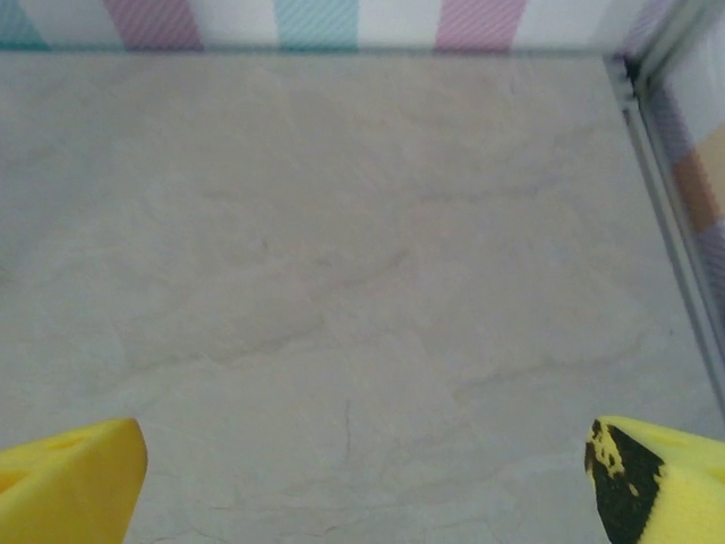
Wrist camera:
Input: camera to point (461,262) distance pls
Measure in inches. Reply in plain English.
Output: The distance between the lens and point (461,262) is 15.4 in.
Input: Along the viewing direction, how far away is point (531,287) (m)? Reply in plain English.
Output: The z-distance from the camera to point (531,287) is 0.383 m.
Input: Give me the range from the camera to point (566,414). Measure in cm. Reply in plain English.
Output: The estimated depth of point (566,414) from the camera is 34.2 cm.
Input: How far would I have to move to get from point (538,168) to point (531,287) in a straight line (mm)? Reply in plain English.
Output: The distance from point (538,168) to point (531,287) is 129 mm.
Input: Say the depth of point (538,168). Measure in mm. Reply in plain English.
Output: From the lens, point (538,168) is about 435 mm away.
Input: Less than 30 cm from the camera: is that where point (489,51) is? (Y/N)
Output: N
